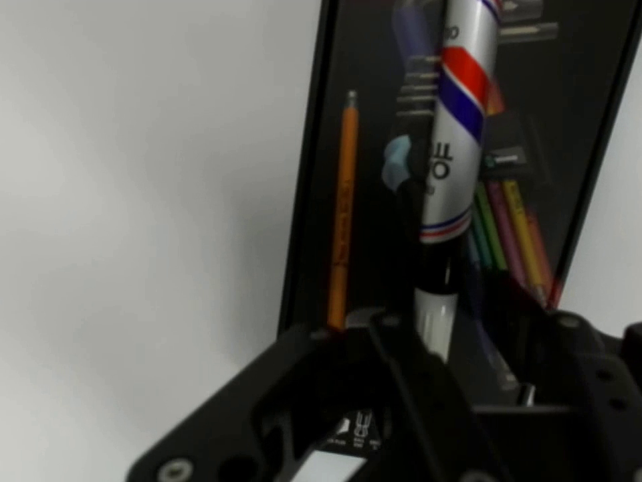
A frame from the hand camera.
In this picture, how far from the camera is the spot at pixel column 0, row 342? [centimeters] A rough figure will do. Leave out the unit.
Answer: 23
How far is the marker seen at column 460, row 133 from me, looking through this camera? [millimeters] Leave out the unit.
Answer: 139
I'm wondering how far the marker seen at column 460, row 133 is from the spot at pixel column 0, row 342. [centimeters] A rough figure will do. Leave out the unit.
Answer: 22
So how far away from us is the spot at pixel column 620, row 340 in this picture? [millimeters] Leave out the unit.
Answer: 119
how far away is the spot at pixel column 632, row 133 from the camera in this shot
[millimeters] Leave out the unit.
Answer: 177
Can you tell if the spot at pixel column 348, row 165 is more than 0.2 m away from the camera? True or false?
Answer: False
